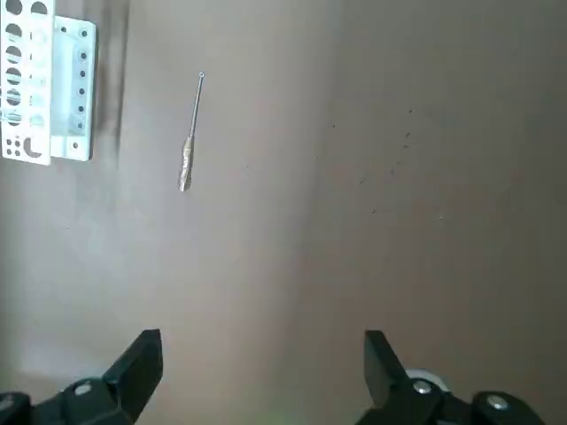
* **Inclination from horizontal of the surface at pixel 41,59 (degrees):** 8
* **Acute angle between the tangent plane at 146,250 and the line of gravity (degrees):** 90
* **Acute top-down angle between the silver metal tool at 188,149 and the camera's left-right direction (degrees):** 80
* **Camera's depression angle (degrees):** 78
